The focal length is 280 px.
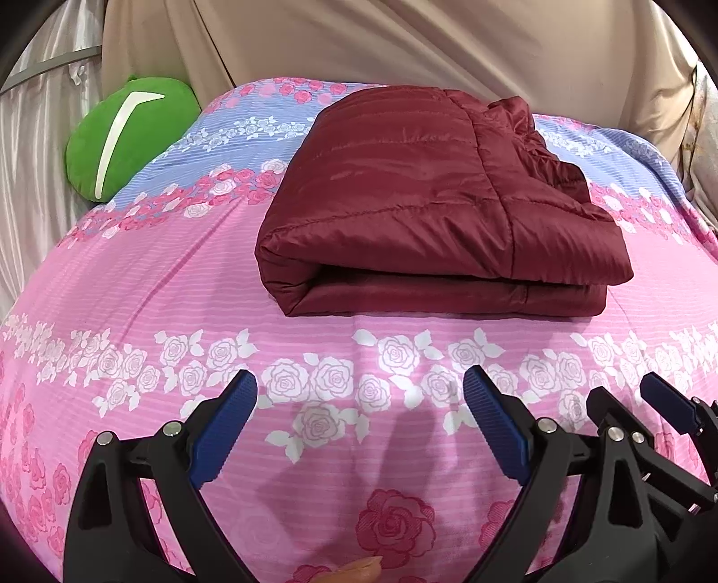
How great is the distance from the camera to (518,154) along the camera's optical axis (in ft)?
0.556

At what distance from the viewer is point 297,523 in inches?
3.55

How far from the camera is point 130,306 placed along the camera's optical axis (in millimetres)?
187

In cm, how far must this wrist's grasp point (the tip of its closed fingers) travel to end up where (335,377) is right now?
2.3

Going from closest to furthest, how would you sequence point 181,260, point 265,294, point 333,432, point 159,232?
point 333,432 → point 265,294 → point 181,260 → point 159,232

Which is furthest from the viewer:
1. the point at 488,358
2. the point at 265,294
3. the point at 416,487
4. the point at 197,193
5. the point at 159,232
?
the point at 197,193

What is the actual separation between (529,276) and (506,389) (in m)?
0.066

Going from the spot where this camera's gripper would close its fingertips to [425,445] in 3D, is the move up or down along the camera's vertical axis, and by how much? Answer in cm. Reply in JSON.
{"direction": "down", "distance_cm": 3.9}

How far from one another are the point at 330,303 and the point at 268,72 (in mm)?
603

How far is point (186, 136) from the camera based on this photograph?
43.1cm

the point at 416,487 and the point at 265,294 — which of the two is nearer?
the point at 416,487

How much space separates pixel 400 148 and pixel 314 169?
0.194 feet

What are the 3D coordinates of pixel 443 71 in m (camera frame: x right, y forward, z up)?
(0.179, 0.422, 0.465)

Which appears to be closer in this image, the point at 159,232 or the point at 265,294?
the point at 265,294

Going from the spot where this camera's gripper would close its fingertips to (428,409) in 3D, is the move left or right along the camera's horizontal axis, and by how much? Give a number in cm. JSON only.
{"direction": "right", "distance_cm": 3.6}

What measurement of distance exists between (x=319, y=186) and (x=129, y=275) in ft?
0.762

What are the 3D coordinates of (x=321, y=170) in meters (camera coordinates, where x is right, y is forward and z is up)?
(-0.023, 0.166, 0.079)

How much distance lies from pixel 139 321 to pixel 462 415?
0.244 m

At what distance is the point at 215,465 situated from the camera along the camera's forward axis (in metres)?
0.065

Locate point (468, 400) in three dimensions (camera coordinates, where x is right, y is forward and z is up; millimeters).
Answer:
(47, 105, -46)

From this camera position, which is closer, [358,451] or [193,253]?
[358,451]

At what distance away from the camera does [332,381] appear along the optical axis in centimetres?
14.4

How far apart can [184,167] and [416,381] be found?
0.529m

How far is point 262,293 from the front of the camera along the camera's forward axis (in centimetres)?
19.3

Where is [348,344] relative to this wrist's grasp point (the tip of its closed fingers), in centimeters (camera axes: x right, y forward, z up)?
(-0.6, 3.0, 0.5)

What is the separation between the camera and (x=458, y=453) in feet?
0.368

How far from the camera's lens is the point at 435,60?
401mm
